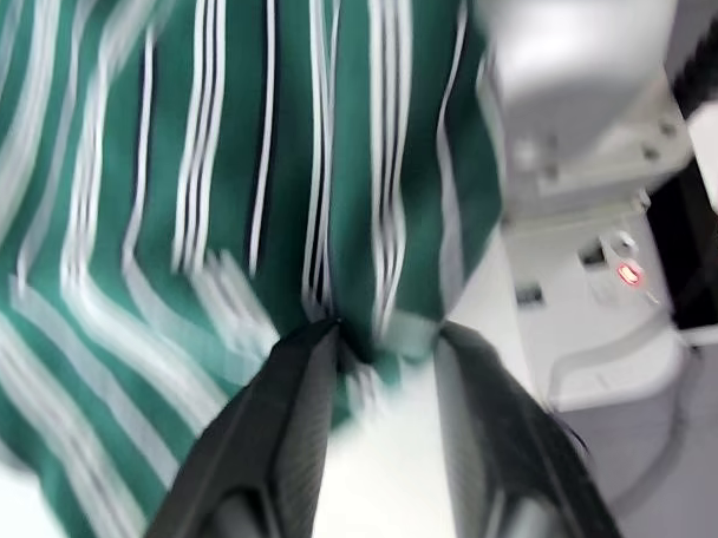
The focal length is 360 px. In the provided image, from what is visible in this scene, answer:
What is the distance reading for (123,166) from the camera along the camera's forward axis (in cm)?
11.6

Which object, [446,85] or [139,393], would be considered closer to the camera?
[446,85]

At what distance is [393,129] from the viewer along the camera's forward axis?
0.283ft

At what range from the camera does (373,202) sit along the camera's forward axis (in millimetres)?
86

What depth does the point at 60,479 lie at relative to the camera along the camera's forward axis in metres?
0.13

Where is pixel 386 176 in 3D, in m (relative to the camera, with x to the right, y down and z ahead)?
(0.007, -0.022, 0.086)

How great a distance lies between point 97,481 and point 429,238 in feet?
0.47

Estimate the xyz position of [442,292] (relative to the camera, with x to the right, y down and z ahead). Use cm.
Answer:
(2.0, 0.6, 8.6)

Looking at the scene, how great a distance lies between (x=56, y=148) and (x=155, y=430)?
10.4 cm

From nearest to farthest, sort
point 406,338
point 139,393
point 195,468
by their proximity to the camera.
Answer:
point 195,468
point 406,338
point 139,393

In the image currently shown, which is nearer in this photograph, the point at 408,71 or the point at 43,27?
the point at 408,71

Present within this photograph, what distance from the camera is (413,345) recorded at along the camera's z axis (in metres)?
0.08

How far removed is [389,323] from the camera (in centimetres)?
8.5

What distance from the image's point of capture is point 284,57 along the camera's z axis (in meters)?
0.11

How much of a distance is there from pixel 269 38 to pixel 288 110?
2.3cm

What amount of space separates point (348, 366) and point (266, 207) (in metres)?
0.05

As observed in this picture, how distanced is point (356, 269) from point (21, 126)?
144mm

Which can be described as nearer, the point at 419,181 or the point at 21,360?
the point at 419,181

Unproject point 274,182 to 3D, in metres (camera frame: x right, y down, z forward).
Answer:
(-0.023, -0.024, 0.103)

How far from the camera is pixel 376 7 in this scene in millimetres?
87

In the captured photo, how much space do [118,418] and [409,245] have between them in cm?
11.8

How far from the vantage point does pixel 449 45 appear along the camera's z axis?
86 mm

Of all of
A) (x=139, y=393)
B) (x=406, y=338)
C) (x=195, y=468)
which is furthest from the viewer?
(x=139, y=393)
